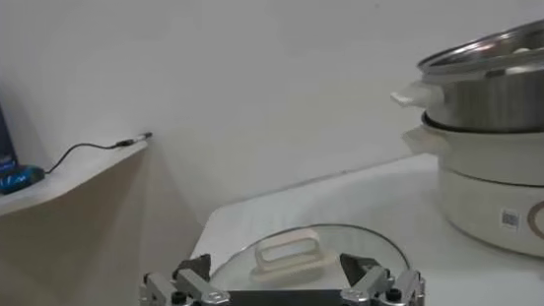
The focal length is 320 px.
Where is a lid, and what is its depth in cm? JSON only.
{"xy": [292, 261], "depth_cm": 42.2}
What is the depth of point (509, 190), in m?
0.33
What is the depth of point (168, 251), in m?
0.85
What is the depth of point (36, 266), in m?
0.90
